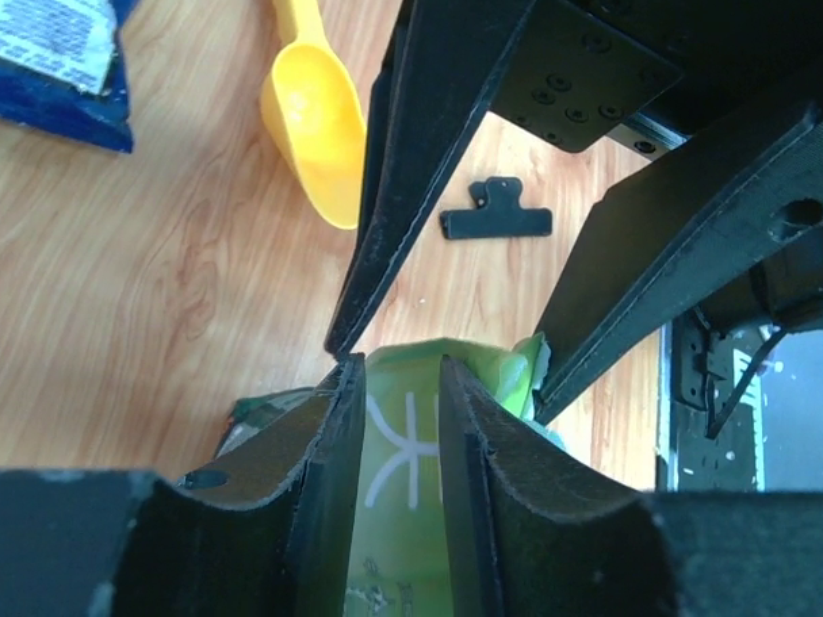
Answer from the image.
What is the current distance between the fingertips and the yellow scoop (inches)? No need to be exact.
Answer: 10 inches
